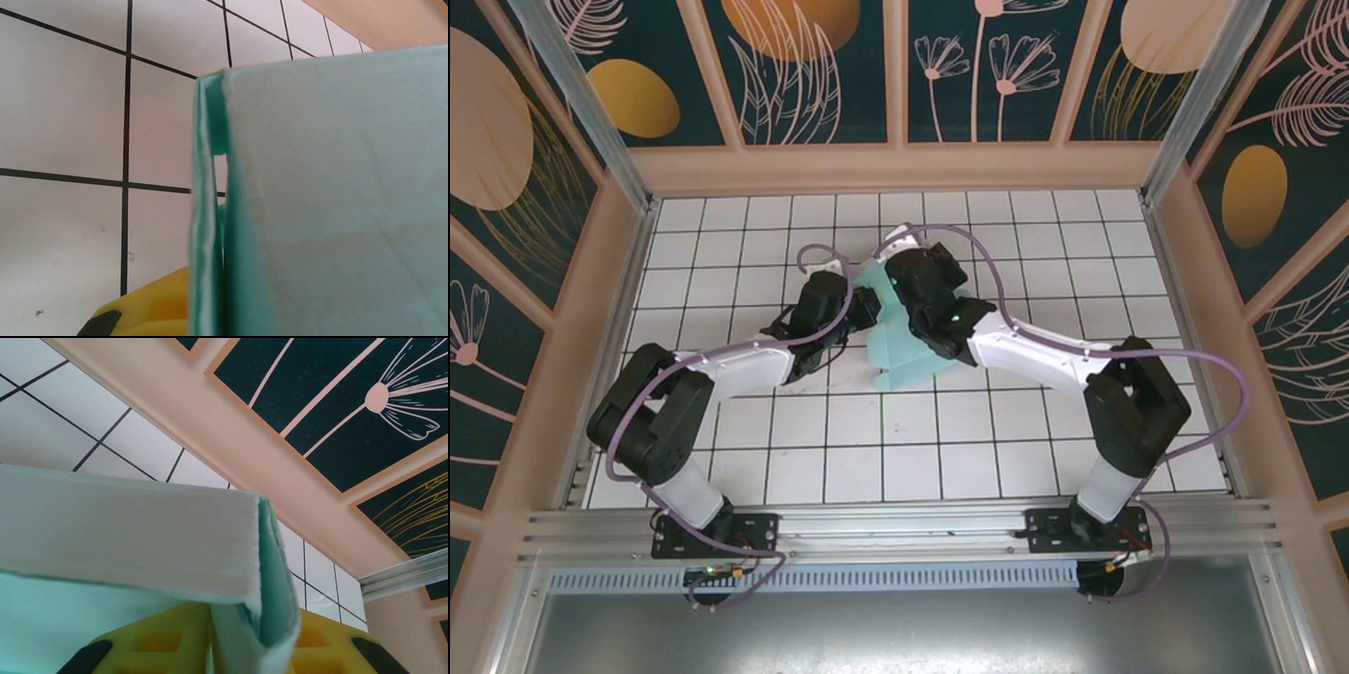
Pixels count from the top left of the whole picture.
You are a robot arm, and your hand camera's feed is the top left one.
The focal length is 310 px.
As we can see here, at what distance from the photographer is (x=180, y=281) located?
0.259 feet

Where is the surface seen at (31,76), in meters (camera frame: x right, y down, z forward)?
(-0.114, -0.054, 0.183)

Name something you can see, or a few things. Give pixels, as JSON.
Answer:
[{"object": "paper box", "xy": [350, 193]}]

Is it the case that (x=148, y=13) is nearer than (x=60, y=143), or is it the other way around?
(x=60, y=143)

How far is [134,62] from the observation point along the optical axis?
231 millimetres

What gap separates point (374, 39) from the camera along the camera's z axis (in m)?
0.558

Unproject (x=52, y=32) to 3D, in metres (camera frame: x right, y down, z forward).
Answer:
(-0.111, -0.087, 0.199)

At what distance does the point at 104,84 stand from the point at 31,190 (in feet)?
0.279

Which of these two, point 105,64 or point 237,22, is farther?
point 237,22

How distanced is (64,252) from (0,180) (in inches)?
1.91

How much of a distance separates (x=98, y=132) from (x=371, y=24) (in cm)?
52.2

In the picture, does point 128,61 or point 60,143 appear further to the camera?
point 128,61

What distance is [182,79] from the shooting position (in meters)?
0.256

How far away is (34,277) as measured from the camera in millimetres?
154

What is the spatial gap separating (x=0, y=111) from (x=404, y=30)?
630mm

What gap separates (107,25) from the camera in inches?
8.93

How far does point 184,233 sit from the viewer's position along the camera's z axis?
0.696 ft

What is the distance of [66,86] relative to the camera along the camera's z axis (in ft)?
0.635
